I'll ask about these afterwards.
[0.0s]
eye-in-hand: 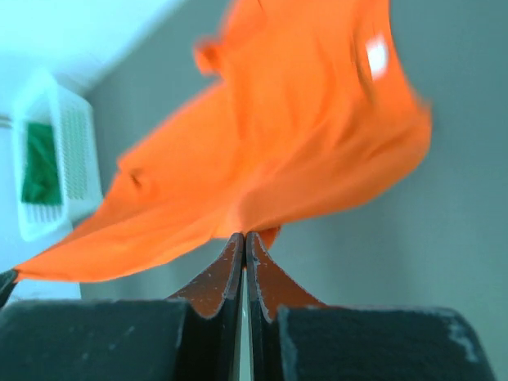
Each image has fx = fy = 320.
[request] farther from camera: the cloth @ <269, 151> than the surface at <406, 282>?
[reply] yes
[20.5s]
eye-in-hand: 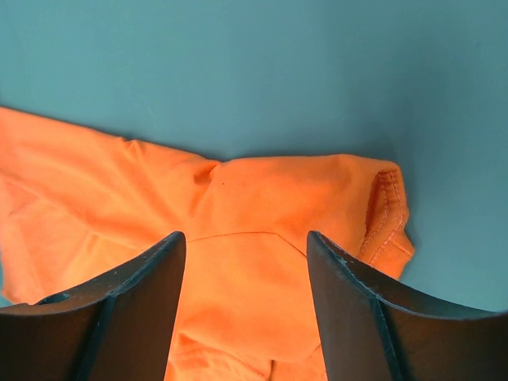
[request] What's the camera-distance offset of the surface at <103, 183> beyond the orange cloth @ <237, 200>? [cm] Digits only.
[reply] 10.3
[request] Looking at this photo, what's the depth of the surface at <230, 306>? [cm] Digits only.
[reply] 25.1
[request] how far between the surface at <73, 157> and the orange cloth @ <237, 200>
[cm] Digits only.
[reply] 23.4
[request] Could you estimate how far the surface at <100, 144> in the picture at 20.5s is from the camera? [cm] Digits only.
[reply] 31.9
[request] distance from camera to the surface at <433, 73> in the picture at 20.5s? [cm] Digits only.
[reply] 15.9
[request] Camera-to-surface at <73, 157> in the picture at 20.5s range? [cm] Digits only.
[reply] 35.2
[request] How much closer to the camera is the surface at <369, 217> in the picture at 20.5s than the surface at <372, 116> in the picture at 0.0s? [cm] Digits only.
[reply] 21.9
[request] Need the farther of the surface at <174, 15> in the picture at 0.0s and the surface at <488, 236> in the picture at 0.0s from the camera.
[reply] surface at <174, 15> in the picture at 0.0s
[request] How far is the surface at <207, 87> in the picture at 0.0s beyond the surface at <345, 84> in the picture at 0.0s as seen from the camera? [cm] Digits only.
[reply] 15.6
